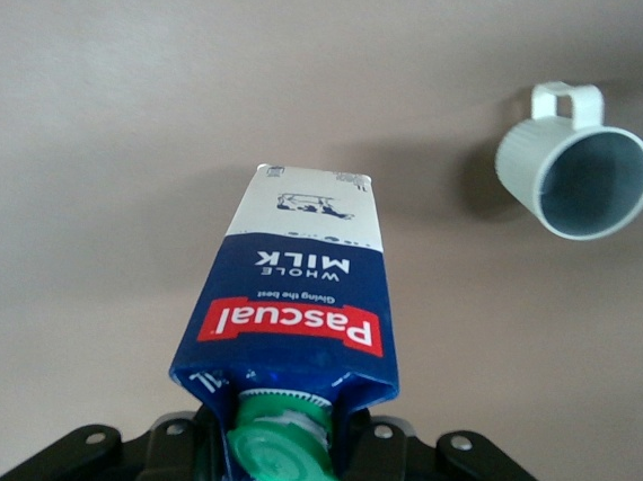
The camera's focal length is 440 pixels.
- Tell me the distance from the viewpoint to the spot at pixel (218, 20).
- ~36.9cm
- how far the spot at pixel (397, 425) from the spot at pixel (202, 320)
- ~6.5cm
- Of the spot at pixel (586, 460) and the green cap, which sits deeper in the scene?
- The spot at pixel (586, 460)
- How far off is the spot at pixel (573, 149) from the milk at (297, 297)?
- ~34.9cm
